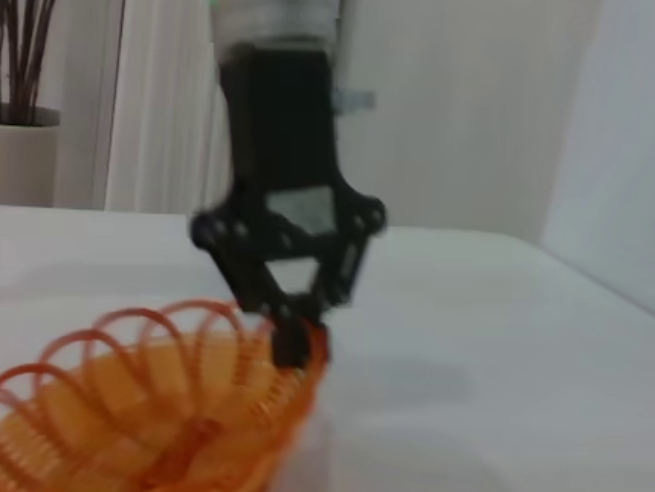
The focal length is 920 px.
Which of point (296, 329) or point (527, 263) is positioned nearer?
point (296, 329)

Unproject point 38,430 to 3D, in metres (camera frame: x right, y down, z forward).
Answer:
(-0.118, 0.075, 0.378)

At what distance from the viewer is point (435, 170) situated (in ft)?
4.160

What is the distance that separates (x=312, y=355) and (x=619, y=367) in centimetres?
30.0

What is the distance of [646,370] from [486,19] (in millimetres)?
630

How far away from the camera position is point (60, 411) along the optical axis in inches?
15.30

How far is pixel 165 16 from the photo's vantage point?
5.809 ft

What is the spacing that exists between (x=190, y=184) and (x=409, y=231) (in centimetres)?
100.1

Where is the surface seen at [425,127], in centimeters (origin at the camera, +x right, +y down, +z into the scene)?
(14.0, -17.0, 132.7)

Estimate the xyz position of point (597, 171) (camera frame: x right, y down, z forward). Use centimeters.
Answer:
(24.4, -6.7, 84.5)

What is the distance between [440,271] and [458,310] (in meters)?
0.094

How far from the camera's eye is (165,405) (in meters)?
0.410

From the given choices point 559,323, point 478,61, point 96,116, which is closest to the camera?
point 559,323

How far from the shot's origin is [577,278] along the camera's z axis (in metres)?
0.812

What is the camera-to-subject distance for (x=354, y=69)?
169.1 centimetres

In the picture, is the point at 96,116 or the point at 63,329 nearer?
the point at 63,329

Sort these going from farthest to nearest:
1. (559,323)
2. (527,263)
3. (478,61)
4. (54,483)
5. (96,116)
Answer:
(96,116)
(478,61)
(527,263)
(559,323)
(54,483)

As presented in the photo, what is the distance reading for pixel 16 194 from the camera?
2.110 meters

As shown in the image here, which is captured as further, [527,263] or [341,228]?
[527,263]

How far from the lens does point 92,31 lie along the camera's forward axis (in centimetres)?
199.5

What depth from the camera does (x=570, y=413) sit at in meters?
0.536

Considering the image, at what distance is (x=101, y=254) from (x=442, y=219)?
0.631 meters

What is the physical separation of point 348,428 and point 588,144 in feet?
1.602
